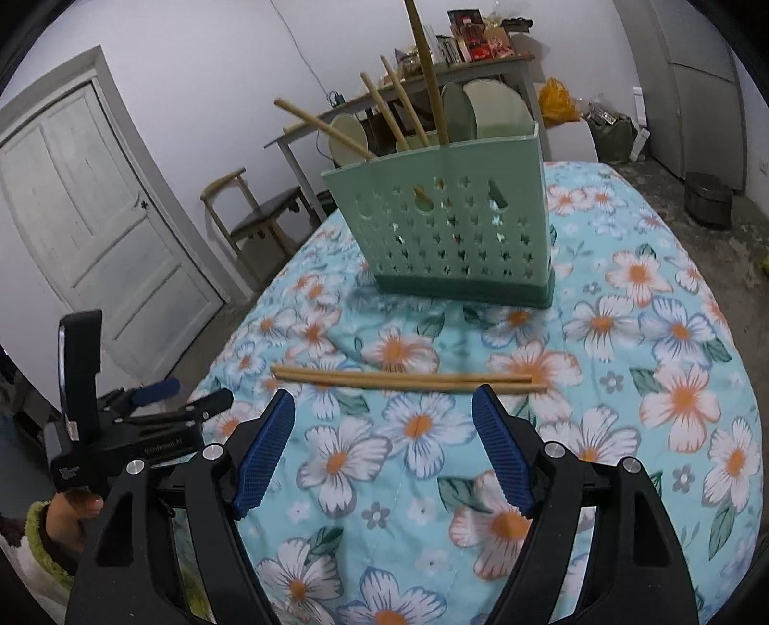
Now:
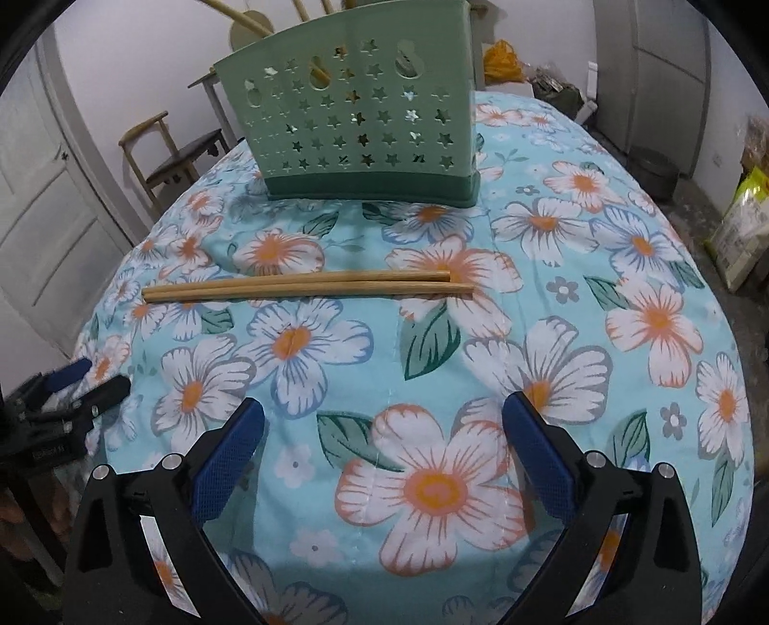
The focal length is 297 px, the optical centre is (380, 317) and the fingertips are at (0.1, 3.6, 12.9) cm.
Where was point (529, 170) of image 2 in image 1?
[594, 265]
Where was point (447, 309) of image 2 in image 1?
[528, 402]
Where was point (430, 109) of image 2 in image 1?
[515, 234]
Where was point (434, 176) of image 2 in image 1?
[519, 285]
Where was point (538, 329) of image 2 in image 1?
[591, 414]
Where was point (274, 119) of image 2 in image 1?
[384, 231]
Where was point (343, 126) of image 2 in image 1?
[445, 243]
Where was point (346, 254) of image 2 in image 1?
[457, 359]
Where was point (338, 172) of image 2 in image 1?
[441, 278]
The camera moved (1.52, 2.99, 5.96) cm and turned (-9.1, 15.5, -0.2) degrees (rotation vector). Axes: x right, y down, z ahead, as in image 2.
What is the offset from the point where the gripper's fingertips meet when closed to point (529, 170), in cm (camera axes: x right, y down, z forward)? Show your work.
Same point in image 1: (594, 265)
Lens distortion: too large to triangulate
Estimated depth ≈ 18.8 cm
Right of the camera ≈ 11.6 cm
Down from the camera ≈ -11.4 cm
From the fingertips = (right, down, depth) - fingertips = (11.6, -11.4, 18.8) - (0.1, 3.6, 12.9) = (11.5, -15.0, 5.9) cm
Would the fingertips close on that exact spot? no
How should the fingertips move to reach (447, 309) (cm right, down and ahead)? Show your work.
Same point in image 1: (528, 402)
Lens distortion: too large to triangulate
Estimated depth ≈ 13.3 cm
Right of the camera = (x - centre x) * depth / focal length = (447 - 380) * 13.3 / 297 = 3.0 cm
Down from the camera = (y - centre y) * depth / focal length = (309 - 317) * 13.3 / 297 = -0.4 cm
From the fingertips = (right, down, depth) - fingertips = (3.0, -0.4, 13.3) - (0.1, 3.6, 12.9) = (2.9, -4.0, 0.4) cm
Would the fingertips close on that exact spot? no
